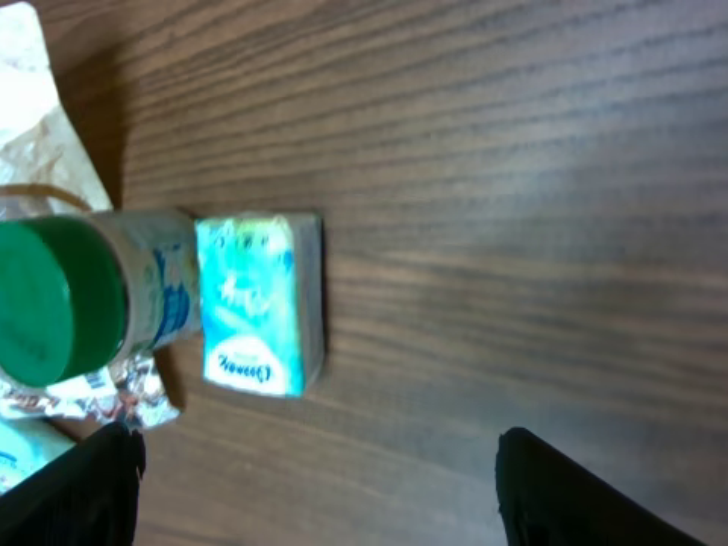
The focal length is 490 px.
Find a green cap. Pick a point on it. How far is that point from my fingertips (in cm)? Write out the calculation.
Where the fingertips would meet: pixel (328, 451), depth ≈ 9.5 cm
Green cap: pixel (46, 275), depth ≈ 17.4 cm
Ahead = object depth - fingertip depth = 17.4 - 9.5 = 7.9 cm
Right of the fingertips ≈ -10.0 cm
Down from the fingertips ≈ -3.3 cm
Distance = √(ahead² + right² + down²) = √(7.9² + (-10.0)² + (-3.3)²) = 13.2 cm
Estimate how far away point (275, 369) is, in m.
0.201
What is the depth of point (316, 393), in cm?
22.8
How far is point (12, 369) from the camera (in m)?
0.194
